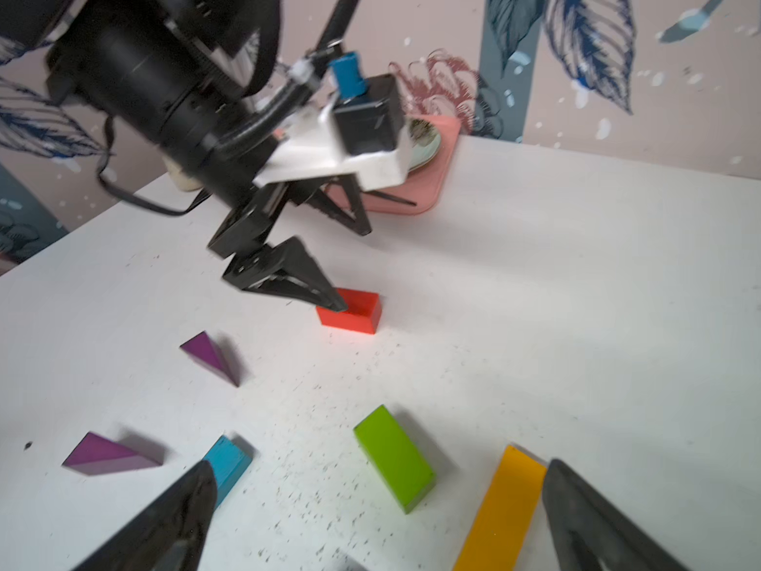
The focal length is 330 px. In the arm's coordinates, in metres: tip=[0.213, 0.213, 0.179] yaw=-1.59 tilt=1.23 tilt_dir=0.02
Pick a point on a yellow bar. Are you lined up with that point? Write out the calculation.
Yellow bar: at (487, 557)
Spot straight below the gripper: (406, 560)
Offset right in the image ≈ 0.051 m
Offset up in the image ≈ -0.001 m
Image right, in the arm's axes = (cos(yaw), sin(yaw)) = (cos(-1.59), sin(-1.59)) = (-0.019, -1.000)
Image up, in the arm's axes = (-sin(yaw), cos(yaw)) = (1.000, -0.019)
Move = offset right × image right + offset up × image up = 0.051 × (-0.019, -1.000) + (-0.001) × (1.000, -0.019) = (-0.002, -0.051) m
Goal = tip + move = (0.213, 0.213) + (-0.002, -0.051) = (0.211, 0.162) m
Length of the move = √((-0.002)² + (-0.051)²) = 0.051 m
Lined up (within 0.02 m)? 0.051 ≥ 0.02, so no
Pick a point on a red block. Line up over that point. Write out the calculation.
Red block: at (360, 318)
Spot straight below the gripper: (406, 560)
Offset right in the image ≈ -0.035 m
Offset up in the image ≈ 0.171 m
Image right, in the arm's axes = (cos(yaw), sin(yaw)) = (cos(-1.59), sin(-1.59)) = (-0.019, -1.000)
Image up, in the arm's axes = (-sin(yaw), cos(yaw)) = (1.000, -0.019)
Move = offset right × image right + offset up × image up = -0.035 × (-0.019, -1.000) + 0.171 × (1.000, -0.019) = (0.172, 0.032) m
Goal = tip + move = (0.213, 0.213) + (0.172, 0.032) = (0.385, 0.245) m
Length of the move = √(0.172² + 0.032²) = 0.175 m
Lined up before the move (within 0.02 m)? 0.175 ≥ 0.02, so no
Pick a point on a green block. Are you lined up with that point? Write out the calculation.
Green block: at (393, 454)
Spot straight below the gripper: (406, 560)
Offset right in the image ≈ -0.005 m
Offset up in the image ≈ 0.053 m
Image right, in the arm's axes = (cos(yaw), sin(yaw)) = (cos(-1.59), sin(-1.59)) = (-0.019, -1.000)
Image up, in the arm's axes = (-sin(yaw), cos(yaw)) = (1.000, -0.019)
Move = offset right × image right + offset up × image up = -0.005 × (-0.019, -1.000) + 0.053 × (1.000, -0.019) = (0.053, 0.004) m
Goal = tip + move = (0.213, 0.213) + (0.053, 0.004) = (0.266, 0.217) m
Length of the move = √(0.053² + 0.004²) = 0.053 m
Lined up (within 0.02 m)? 0.053 ≥ 0.02, so no
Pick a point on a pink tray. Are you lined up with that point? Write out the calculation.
Pink tray: at (419, 189)
Spot straight below the gripper: (406, 560)
Offset right in the image ≈ 0.037 m
Offset up in the image ≈ 0.399 m
Image right, in the arm's axes = (cos(yaw), sin(yaw)) = (cos(-1.59), sin(-1.59)) = (-0.019, -1.000)
Image up, in the arm's axes = (-sin(yaw), cos(yaw)) = (1.000, -0.019)
Move = offset right × image right + offset up × image up = 0.037 × (-0.019, -1.000) + 0.399 × (1.000, -0.019) = (0.398, -0.045) m
Goal = tip + move = (0.213, 0.213) + (0.398, -0.045) = (0.611, 0.168) m
Length of the move = √(0.398² + (-0.045)²) = 0.401 m
Lined up (within 0.02 m)? 0.401 ≥ 0.02, so no
